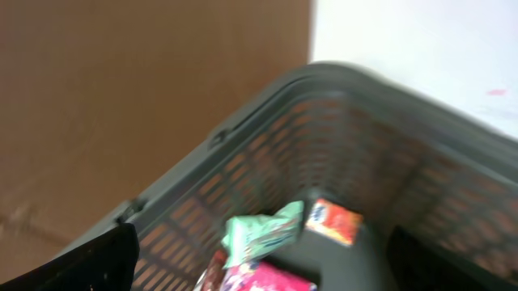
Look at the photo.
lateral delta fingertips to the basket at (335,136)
The horizontal offset in the image from the tool tip to the basket is 100 mm to the right.
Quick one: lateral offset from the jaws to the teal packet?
I need to move sideways to line up with the teal packet, and the move is 4 mm to the left.
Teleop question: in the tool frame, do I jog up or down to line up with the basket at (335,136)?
In the gripper's own frame, the vertical direction toward the basket at (335,136) is down.
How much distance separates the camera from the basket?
The basket sits 351 mm from the camera.
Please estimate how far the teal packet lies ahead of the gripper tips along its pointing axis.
In the pointing direction, the distance still to close between the jaws and the teal packet is 200 mm.
